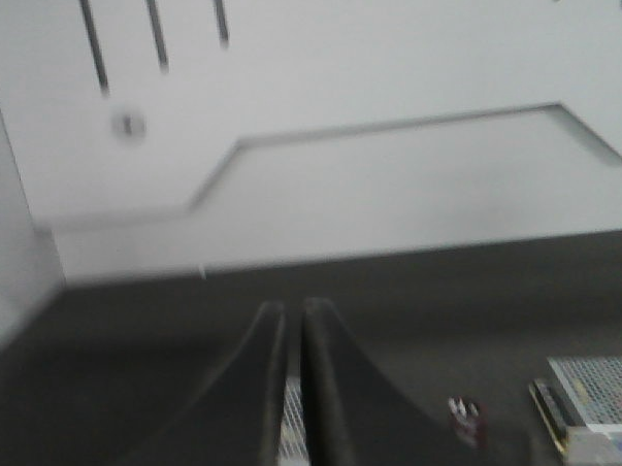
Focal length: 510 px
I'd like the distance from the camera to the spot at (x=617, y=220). 920 mm
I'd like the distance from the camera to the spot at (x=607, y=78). 795 mm
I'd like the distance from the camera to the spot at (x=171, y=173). 848 mm
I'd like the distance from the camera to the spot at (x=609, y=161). 874 mm
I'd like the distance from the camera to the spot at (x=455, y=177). 883 mm
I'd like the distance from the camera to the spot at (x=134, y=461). 62 mm
